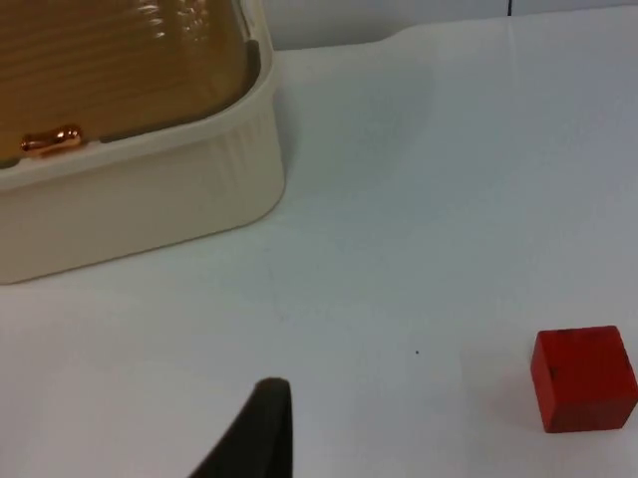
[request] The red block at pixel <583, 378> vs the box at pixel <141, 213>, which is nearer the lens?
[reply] Pretty sure it's the red block.
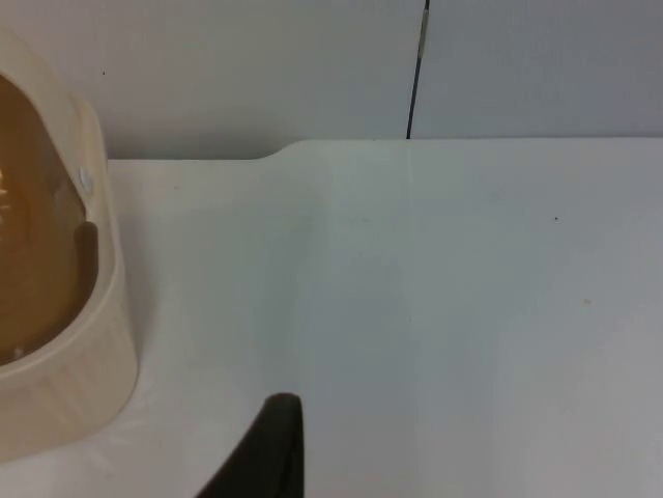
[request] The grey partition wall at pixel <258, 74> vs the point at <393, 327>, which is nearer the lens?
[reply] Pretty sure it's the point at <393, 327>.
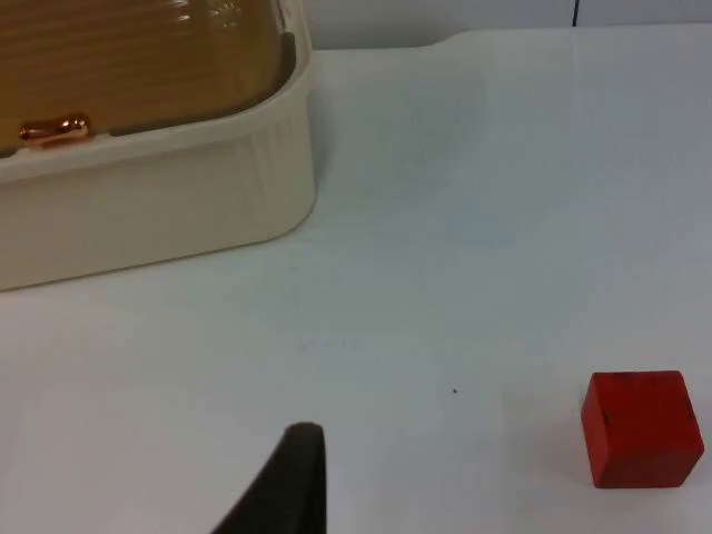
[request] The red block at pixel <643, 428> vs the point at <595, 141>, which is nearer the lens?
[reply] Pretty sure it's the red block at pixel <643, 428>.
